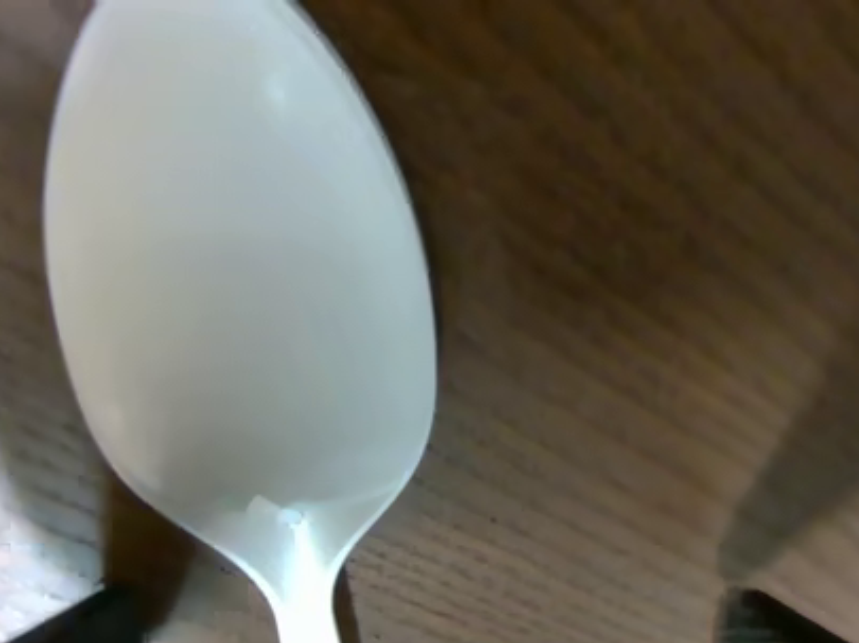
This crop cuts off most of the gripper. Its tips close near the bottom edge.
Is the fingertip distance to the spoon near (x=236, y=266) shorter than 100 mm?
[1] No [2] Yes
2
